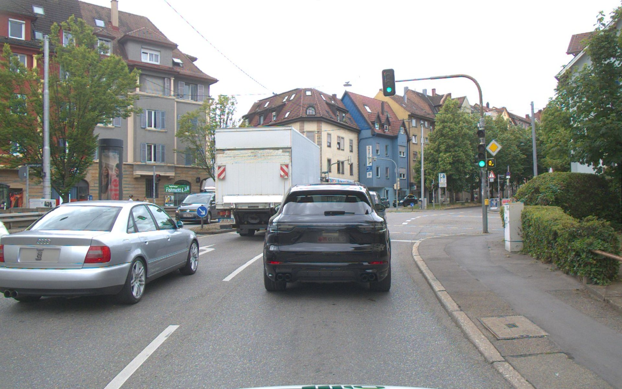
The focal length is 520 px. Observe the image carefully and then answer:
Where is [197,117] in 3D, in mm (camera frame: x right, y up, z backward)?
(-11312, 6666, -49737)

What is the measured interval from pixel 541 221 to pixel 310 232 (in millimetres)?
4763

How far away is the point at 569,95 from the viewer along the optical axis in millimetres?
15093

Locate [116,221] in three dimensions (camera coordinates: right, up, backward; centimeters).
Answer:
(-272, -39, -713)

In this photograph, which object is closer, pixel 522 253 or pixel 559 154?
pixel 522 253

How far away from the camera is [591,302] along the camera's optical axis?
6.62 m

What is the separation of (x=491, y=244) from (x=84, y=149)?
22.5m

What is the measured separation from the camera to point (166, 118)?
53.1 m

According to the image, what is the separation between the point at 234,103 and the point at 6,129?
26.0 metres

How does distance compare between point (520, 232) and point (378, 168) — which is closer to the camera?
point (520, 232)

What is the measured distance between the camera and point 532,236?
1075cm

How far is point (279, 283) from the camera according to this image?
7.52m

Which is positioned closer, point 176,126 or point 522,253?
point 522,253

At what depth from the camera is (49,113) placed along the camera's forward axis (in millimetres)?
26371

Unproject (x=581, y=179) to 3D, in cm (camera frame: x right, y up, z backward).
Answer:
(763, 33, -1506)

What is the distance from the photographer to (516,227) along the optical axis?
1171 centimetres

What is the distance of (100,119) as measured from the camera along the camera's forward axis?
26585 millimetres

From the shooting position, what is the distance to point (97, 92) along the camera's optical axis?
2636 centimetres

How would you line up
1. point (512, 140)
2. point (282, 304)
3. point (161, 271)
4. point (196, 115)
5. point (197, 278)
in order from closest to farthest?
point (282, 304) → point (161, 271) → point (197, 278) → point (196, 115) → point (512, 140)

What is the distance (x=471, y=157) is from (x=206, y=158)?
31874 mm

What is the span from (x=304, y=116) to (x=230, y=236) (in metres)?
49.7

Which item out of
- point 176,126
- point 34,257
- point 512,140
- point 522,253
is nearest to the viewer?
point 34,257

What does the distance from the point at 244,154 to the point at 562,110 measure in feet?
32.6
